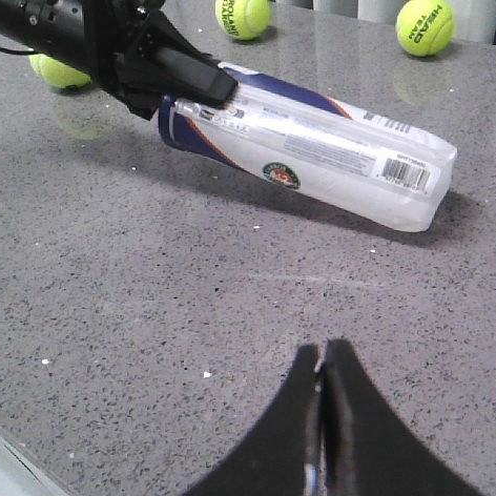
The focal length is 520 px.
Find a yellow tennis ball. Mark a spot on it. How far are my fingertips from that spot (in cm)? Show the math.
Where the fingertips would meet: at (336, 382), depth: about 11.7 cm
Yellow tennis ball: at (244, 20), depth: about 64.4 cm
Forward = object depth - fingertip depth = 64.4 - 11.7 = 52.7 cm
Right of the fingertips: about -10.1 cm
Down from the fingertips: about -30.3 cm
Total distance = sqrt(forward^2 + right^2 + down^2) = sqrt(52.7^2 + (-10.1)^2 + (-30.3)^2) = 61.6 cm
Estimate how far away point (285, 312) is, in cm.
34.2
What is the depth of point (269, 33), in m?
0.688
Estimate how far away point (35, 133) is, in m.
0.516
